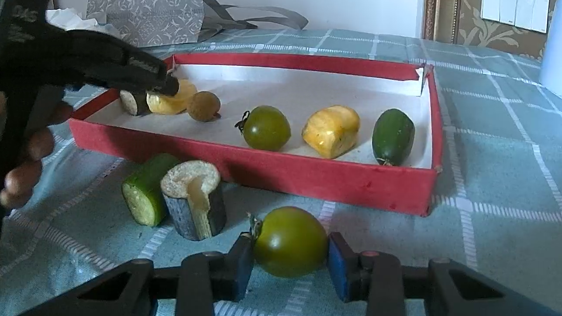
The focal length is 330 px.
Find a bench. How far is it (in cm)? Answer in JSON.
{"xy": [540, 189], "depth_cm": 20.0}
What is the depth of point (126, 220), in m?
0.20
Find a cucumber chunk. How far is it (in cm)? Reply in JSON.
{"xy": [145, 189], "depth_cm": 17.9}
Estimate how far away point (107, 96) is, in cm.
30.6
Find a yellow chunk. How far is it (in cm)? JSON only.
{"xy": [332, 130], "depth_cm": 23.5}
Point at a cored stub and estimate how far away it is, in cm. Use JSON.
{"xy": [195, 198], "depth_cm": 16.8}
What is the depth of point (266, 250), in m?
0.13
